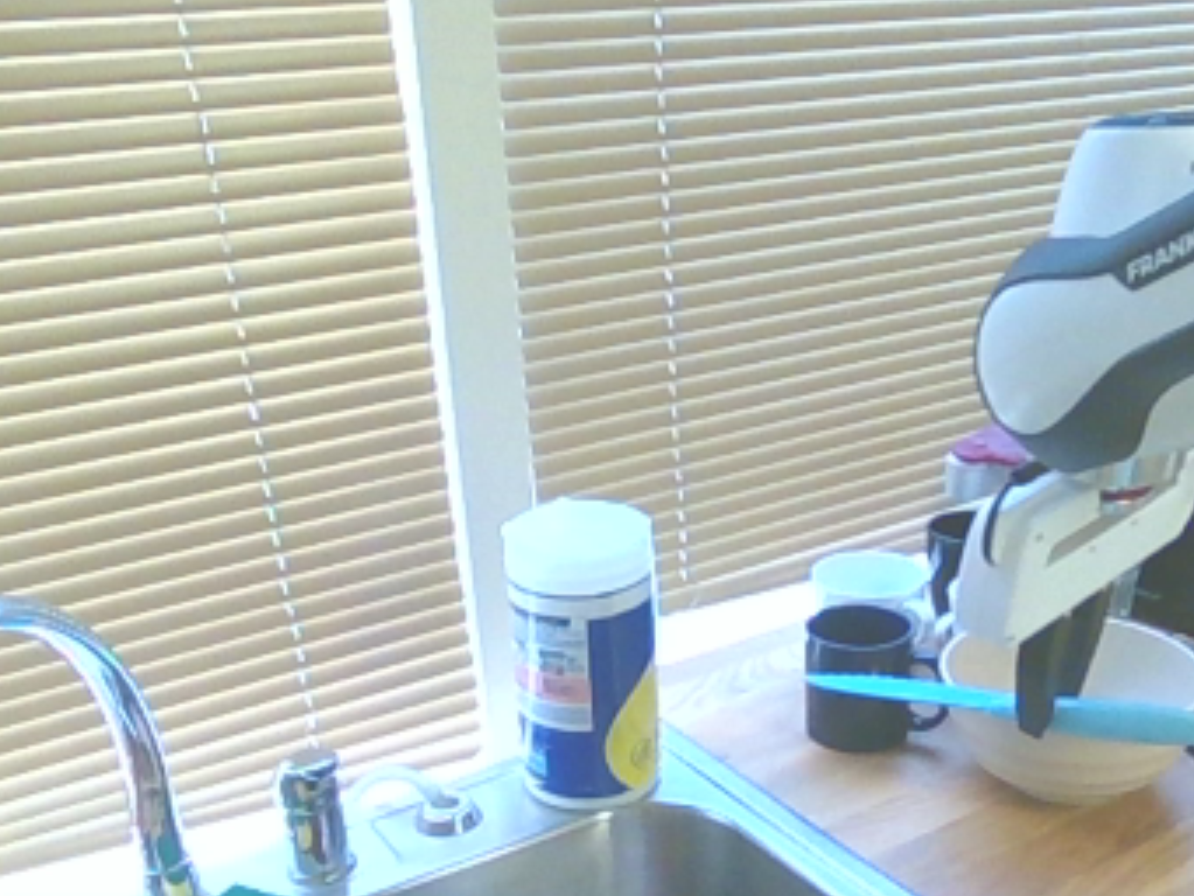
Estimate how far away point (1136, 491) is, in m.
0.72
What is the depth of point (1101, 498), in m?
0.72
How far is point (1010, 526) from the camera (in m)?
0.69
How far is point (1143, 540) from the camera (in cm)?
78.1
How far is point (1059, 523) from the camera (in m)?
0.71
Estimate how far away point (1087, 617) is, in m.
0.79
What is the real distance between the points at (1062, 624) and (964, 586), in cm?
9.5
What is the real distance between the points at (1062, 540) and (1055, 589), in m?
0.03
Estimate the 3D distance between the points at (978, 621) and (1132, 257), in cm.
23.3
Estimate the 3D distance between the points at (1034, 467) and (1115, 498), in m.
0.06
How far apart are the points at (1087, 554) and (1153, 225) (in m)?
0.26
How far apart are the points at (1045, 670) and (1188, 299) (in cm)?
32.0
